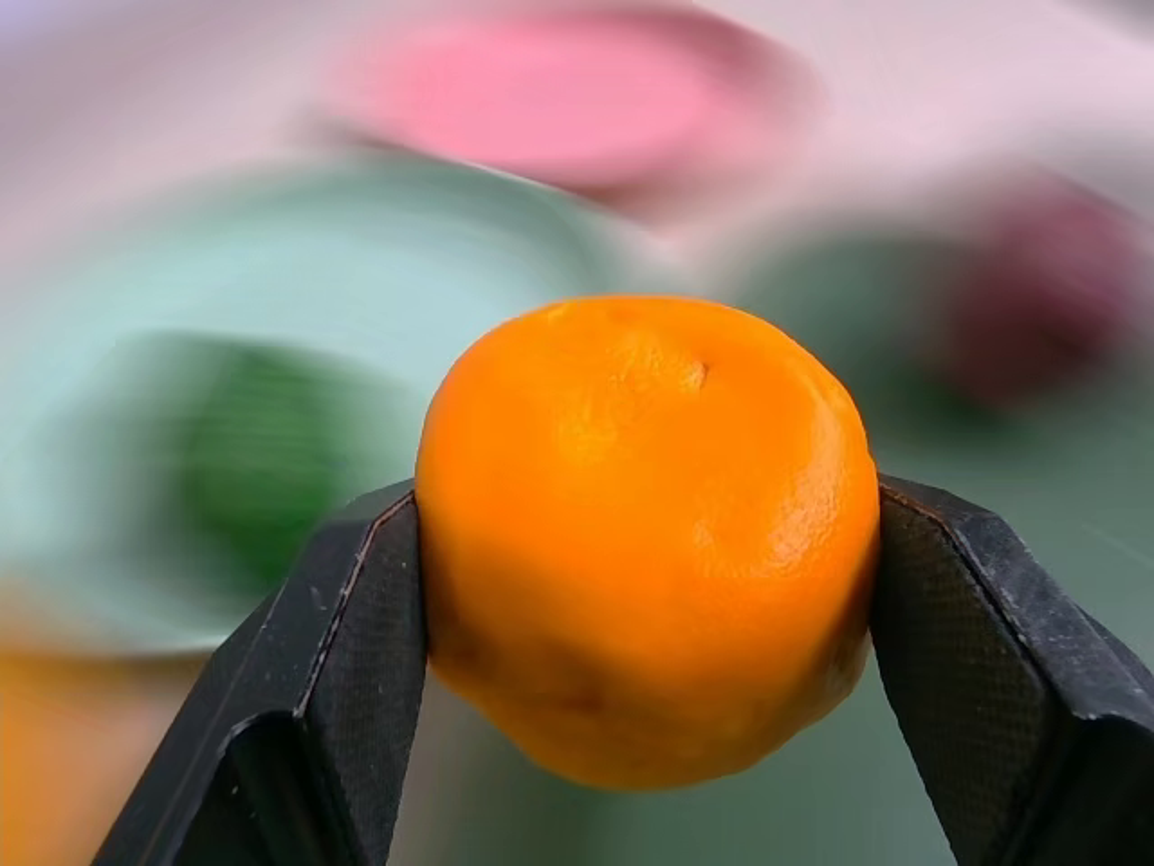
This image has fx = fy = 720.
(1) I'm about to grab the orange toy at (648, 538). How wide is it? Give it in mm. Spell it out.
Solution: fifty-five millimetres
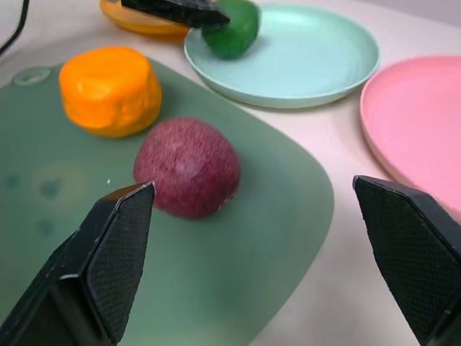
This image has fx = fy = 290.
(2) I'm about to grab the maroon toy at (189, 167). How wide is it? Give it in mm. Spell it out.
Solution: sixty millimetres
